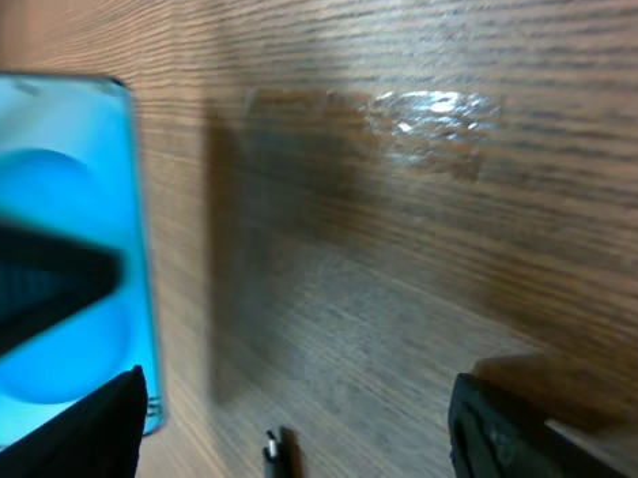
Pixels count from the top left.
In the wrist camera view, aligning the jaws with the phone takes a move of 3.7 inches left and 1.5 inches up.
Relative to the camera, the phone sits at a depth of 5.7 inches.
